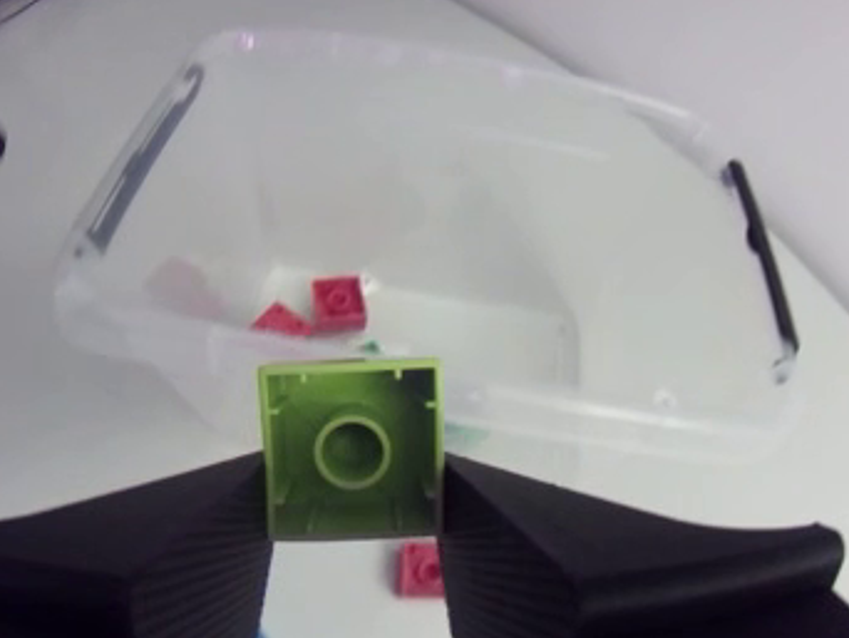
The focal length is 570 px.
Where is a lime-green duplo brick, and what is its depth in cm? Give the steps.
Pixel: (353, 458)
Edge pixels: (348, 360), (355, 536)
Apparent size = sqrt((355 - 348)**2 + (536 - 360)**2) = 176 px
Real size ~ 3.3 cm
Depth = focal length * real size / apparent size = 570 * 3.3 / 176 = 10.7 cm
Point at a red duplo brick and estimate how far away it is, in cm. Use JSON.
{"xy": [338, 291], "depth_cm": 36.3}
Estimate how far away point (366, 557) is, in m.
0.299
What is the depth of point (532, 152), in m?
0.290
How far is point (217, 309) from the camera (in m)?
0.328
